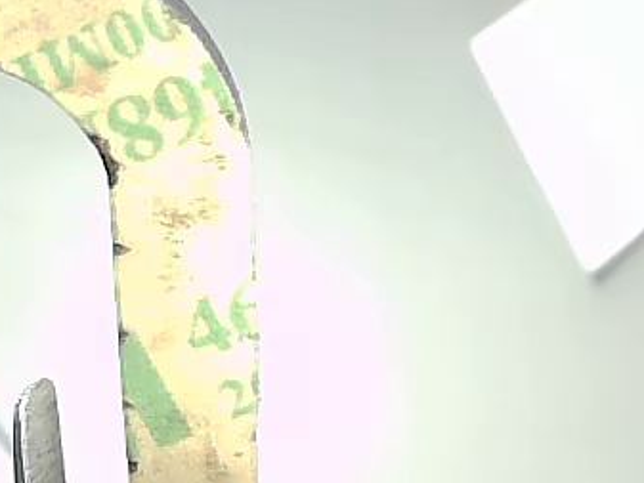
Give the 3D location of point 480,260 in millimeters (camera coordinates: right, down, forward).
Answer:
(38, 4, 318)

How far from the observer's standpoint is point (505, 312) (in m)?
0.323

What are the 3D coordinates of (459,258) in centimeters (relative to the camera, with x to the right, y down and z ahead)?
(3.3, 0.4, 31.5)

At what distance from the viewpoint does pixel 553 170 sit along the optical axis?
0.327 m

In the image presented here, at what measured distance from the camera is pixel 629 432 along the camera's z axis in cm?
34.6

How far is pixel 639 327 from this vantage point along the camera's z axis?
13.56 inches

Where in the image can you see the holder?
(497, 195)

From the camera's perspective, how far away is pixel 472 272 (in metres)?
0.317

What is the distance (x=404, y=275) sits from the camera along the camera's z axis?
12.12 inches

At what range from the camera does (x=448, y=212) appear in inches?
12.30

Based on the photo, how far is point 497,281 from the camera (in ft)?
1.053
